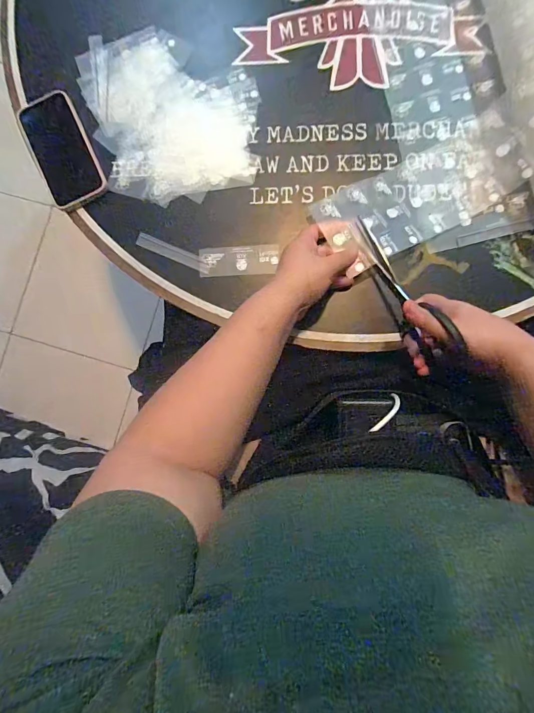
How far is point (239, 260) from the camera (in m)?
0.456
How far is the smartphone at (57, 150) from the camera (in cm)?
46.5
